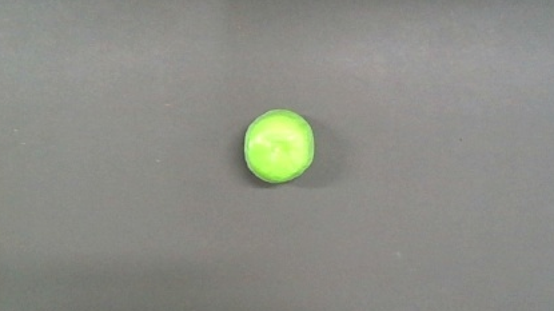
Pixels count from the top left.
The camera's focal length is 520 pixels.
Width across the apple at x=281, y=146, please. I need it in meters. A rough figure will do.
Looks like 0.07 meters.
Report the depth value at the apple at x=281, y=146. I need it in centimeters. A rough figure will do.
I'd estimate 49 centimeters.
